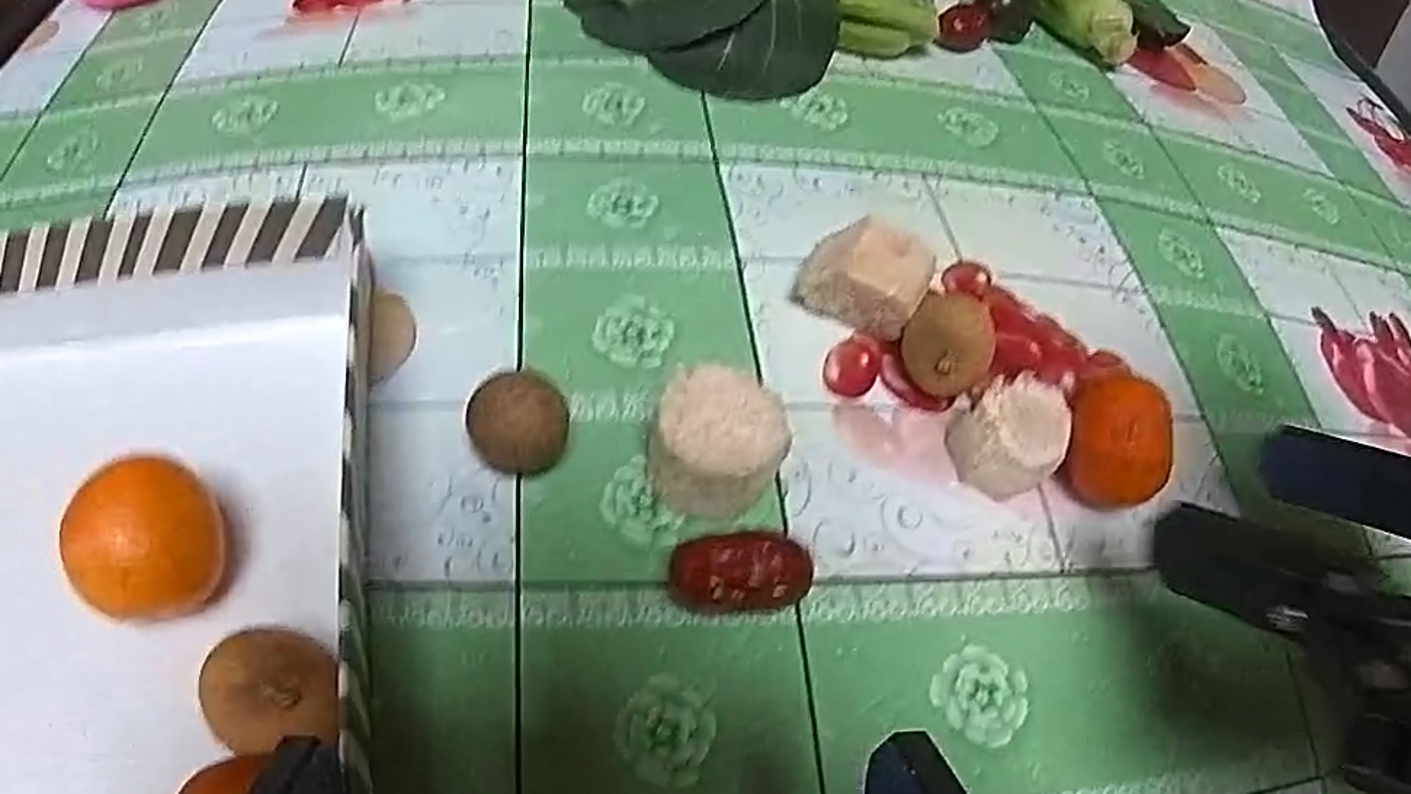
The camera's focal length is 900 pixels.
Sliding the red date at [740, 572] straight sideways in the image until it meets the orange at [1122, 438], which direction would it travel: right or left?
right
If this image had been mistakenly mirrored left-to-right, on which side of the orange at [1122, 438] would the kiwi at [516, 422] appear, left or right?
right
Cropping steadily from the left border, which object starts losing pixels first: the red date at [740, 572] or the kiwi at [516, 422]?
the kiwi
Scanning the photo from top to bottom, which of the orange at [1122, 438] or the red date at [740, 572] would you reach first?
the orange
